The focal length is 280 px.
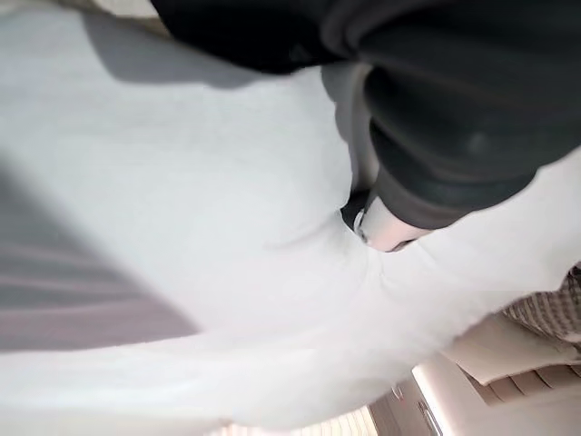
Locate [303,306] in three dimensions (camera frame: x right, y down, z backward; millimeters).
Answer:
(3, 36, -142)

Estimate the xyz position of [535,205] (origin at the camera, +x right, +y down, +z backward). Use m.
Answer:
(0.138, -0.017, -0.166)

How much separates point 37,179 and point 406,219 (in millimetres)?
106

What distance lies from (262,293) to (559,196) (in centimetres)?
17.6

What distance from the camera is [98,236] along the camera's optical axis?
0.095m

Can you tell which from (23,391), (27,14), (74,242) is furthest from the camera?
(23,391)

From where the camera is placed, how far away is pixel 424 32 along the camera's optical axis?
0.154ft

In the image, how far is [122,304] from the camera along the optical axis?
0.373ft

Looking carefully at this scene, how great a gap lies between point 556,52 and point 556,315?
1525 mm

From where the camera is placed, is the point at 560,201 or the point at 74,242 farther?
the point at 560,201

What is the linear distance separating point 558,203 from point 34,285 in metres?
0.255

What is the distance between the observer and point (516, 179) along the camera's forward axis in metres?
0.063

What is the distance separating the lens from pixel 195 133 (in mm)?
87

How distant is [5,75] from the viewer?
0.232 ft

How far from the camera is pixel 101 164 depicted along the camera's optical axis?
8.5cm

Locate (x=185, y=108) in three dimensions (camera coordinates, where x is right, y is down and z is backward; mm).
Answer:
(-33, -37, -84)

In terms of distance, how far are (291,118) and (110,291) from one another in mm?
92

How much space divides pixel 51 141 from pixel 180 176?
0.034m

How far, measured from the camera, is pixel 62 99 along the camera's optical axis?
7.5cm

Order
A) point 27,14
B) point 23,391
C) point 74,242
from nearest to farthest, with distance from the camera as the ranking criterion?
point 27,14, point 74,242, point 23,391

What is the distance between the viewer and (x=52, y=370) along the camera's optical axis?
0.433 ft

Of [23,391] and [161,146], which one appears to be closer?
[161,146]
